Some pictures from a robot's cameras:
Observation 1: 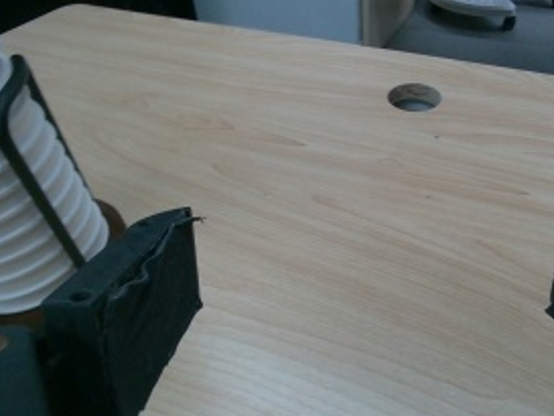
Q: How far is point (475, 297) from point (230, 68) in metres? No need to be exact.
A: 0.35
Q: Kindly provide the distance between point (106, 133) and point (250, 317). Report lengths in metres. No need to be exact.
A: 0.25
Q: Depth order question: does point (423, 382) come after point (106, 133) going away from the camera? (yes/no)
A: no
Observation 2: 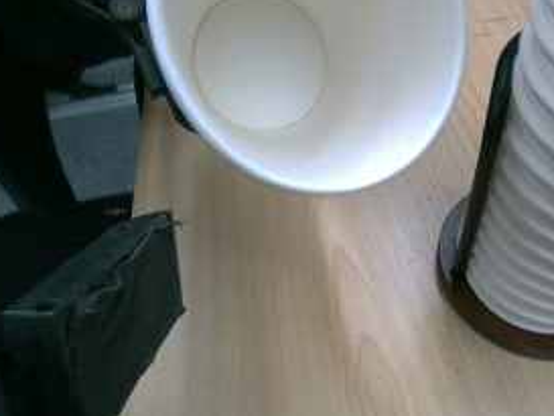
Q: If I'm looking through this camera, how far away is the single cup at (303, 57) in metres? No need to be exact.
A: 0.18
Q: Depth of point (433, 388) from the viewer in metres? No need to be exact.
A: 0.21
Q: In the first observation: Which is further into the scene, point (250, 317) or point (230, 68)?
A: point (230, 68)
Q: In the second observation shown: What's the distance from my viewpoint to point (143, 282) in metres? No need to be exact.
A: 0.08
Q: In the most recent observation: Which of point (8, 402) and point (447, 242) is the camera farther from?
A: point (447, 242)
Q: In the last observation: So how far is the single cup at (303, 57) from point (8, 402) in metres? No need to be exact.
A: 0.15
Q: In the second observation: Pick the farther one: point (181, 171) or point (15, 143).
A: point (15, 143)
